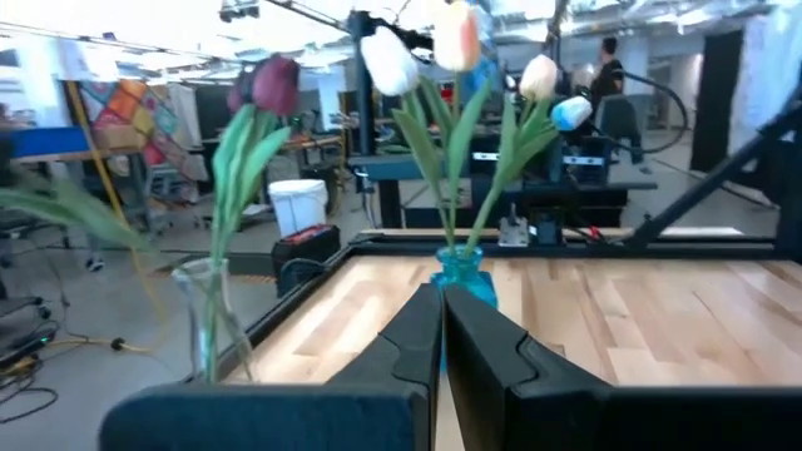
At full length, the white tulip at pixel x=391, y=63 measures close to 47 mm.
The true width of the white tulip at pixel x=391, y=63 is 30 mm.
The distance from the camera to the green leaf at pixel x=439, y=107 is 320 mm.
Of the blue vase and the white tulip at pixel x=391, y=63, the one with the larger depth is the blue vase.
